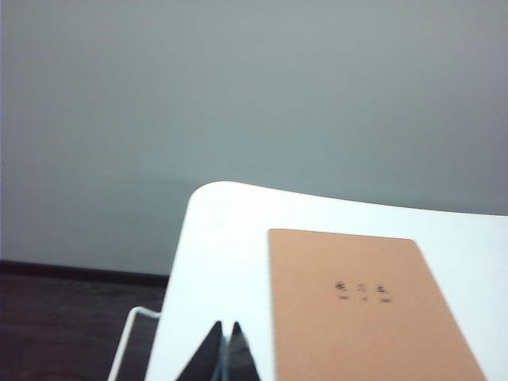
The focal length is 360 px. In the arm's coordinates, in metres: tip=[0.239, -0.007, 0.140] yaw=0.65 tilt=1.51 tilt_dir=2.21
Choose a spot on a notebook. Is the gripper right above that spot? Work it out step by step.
Notebook: pixel (362, 313)
Where the gripper would land: below the picture
Gap right in the picture ≈ 0.120 m
Gap up in the picture ≈ 0.169 m
Picture right, in the arm's axes = (cos(yaw), sin(yaw)) = (cos(0.65), sin(0.65)) = (0.796, 0.605)
Picture up, in the arm's axes = (-sin(yaw), cos(yaw)) = (-0.605, 0.796)
Move = gap right × picture right + gap up × picture up = 0.120 × (0.796, 0.605) + 0.169 × (-0.605, 0.796) = (-0.007, 0.207) m
New position = tip + move = (0.239, -0.007) + (-0.007, 0.207) = (0.232, 0.200) m
Length of the move = √((-0.007)² + 0.207²) = 0.207 m
Lined up (within 0.02 m)? 0.207 ≥ 0.02, so no
